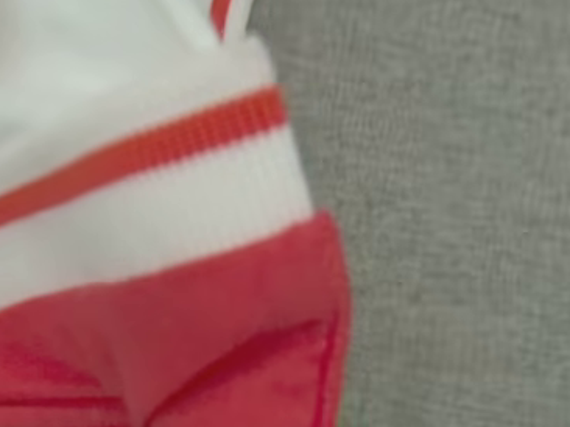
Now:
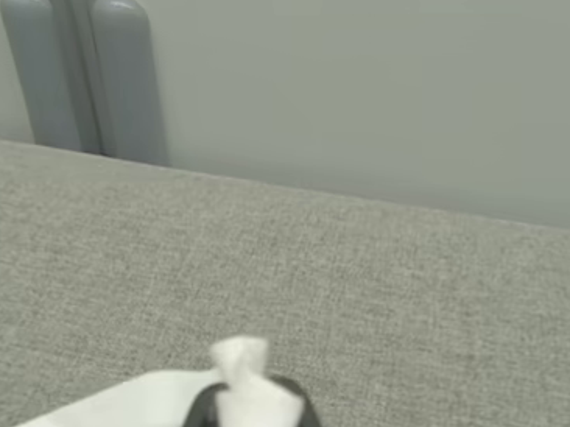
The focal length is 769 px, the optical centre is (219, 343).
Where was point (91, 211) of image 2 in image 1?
out of view
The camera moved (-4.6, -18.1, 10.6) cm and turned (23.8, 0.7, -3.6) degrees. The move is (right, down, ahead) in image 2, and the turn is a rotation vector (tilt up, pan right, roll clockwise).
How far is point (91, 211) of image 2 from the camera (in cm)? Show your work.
Same point in image 1: out of view, so can't triangulate
Depth by eye ≈ 23.3 cm
